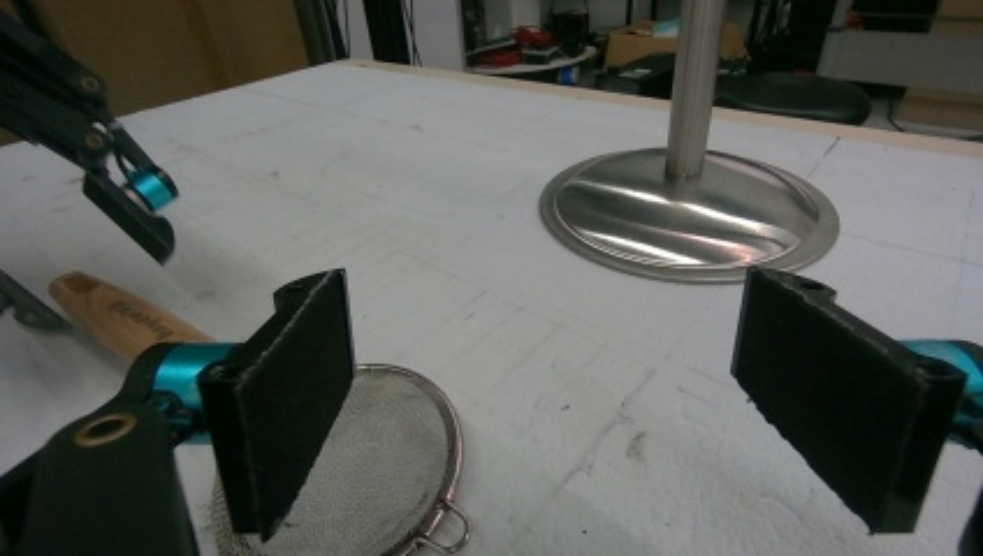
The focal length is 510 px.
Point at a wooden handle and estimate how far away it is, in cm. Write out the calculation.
Pixel: (124, 320)
Edges: (112, 349), (138, 297)
Size in the image = √((138 - 112)² + (349 - 297)²) = 58 px
True size ≈ 2.3 cm
Depth = focal length · true size / size in the image = 510 · 2.3 / 58 = 20.2 cm
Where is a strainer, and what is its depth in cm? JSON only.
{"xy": [374, 503], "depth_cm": 14.1}
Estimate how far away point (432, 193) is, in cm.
30.6
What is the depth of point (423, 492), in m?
0.143
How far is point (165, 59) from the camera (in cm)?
153.4
